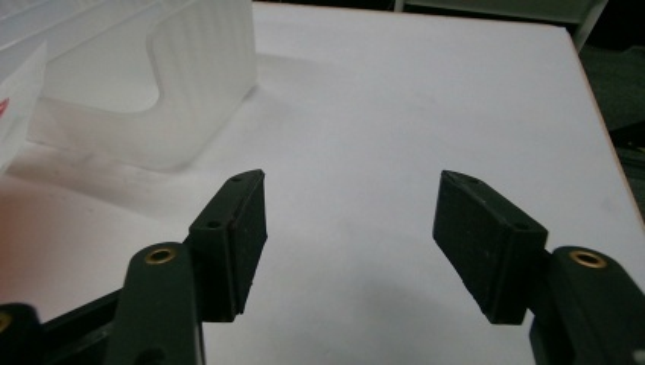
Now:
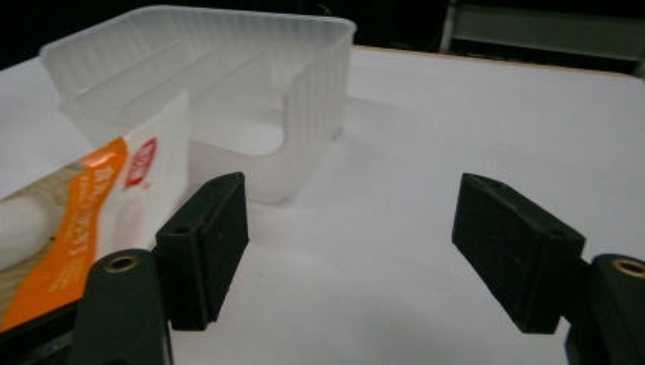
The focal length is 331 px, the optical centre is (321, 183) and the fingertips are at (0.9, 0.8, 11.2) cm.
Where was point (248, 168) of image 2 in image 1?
[122, 128]
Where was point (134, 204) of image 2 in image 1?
out of view
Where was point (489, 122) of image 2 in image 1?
[414, 77]
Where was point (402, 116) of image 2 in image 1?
[322, 72]
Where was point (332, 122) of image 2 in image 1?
[239, 79]
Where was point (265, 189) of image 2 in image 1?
[149, 152]
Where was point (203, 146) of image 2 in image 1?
[57, 103]
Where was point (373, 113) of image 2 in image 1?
[292, 70]
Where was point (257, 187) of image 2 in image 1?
[141, 151]
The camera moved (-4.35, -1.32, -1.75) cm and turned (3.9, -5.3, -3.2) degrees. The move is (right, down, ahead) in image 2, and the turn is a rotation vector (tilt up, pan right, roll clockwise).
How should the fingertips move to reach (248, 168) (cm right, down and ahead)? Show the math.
Match in image 1: (122, 128)
Lens distortion: small
With the camera's turn undone = (122, 128) rotated by (-3.9, 5.3, 3.2) degrees = (166, 143)
Disparity in x = 166 - 248 = -82 px
Pixels from centre = 166 - 321 = -155 px
Depth = (focal length * move right - pixels from centre * move ahead) / disparity = (331 * (-4.35) - (-155) * (-1.75)) / (-82) = (-1439.85 - 271.25) / (-82) = -1711.1 / (-82) = 20.9 cm
Right of the camera = (x - centre x) * depth / focal length = (248 - 321) * 20.9 / 331 = -4.6 cm
Down from the camera = (y - centre y) * depth / focal length = (168 - 183) * 20.9 / 331 = -0.9 cm
From the fingertips = (right, down, depth) - fingertips = (-4.6, -0.9, 20.9) - (0.9, 0.8, 11.2) = (-5.5, -1.7, 9.7) cm
Is that point where the fingertips would close? no
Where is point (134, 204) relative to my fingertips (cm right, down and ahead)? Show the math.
Match in image 1: out of view, so can't triangulate
Depth: about 18.1 cm
Right of the camera = (x - centre x) * depth / focal length = (134 - 321) * 18.1 / 331 = -10.2 cm
Down from the camera = (y - centre y) * depth / focal length = (204 - 183) * 18.1 / 331 = 1.1 cm
From the fingertips = (right, down, depth) - fingertips = (-10.2, 1.1, 18.1) - (0.9, 0.8, 11.2) = (-11.1, 0.3, 6.9) cm
Is that point where the fingertips would close? no
